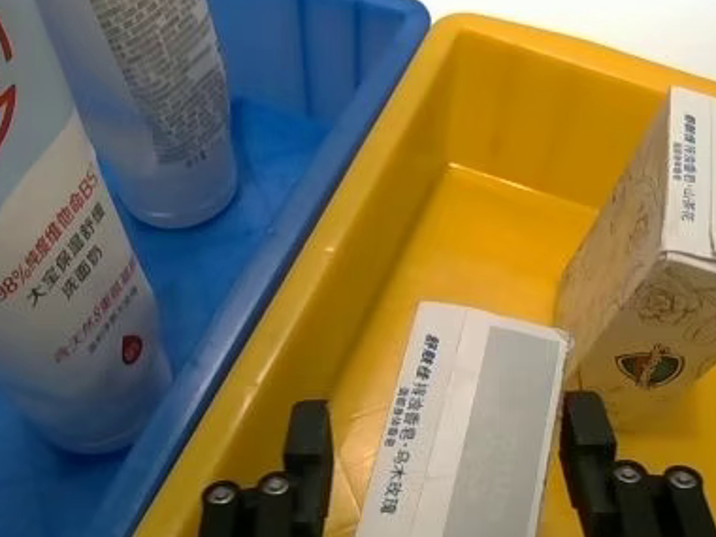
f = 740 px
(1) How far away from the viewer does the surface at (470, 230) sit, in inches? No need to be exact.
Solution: 12 in
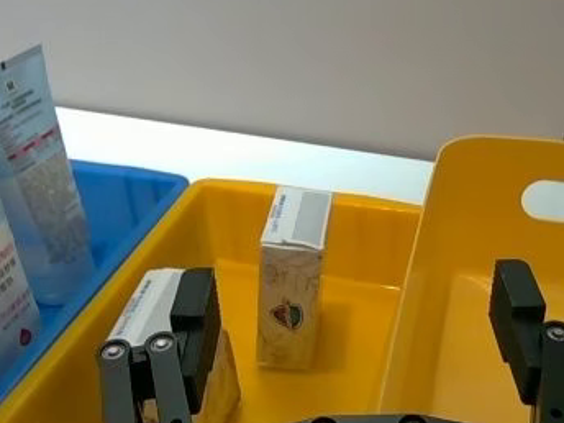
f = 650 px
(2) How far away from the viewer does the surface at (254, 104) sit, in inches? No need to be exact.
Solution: 27 in
